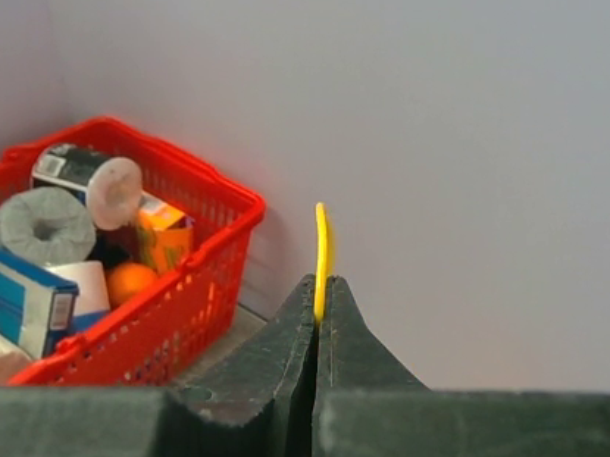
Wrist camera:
Question: how much further back is the point at x=435, y=385 compared to the point at x=222, y=24
Round it. Write numbers in words.
Answer: Eleven centimetres

Question: Please determine how far apart the point at x=363, y=100 and the point at x=435, y=385 are. Round it. Write numbers in words.
Answer: Thirty-nine centimetres

Question: How far from the camera would you say the point at x=280, y=153 is? Round it. Write numbers in words.
Answer: Seventy centimetres

Question: Estimate, in the real 3D scene, the distance from the point at x=363, y=33 to the point at x=412, y=77. Round it. Write numbers in words.
Answer: Six centimetres

Question: What depth does the camera see the point at x=368, y=135 at? Round it. Write numbers in words.
Answer: Sixty-one centimetres

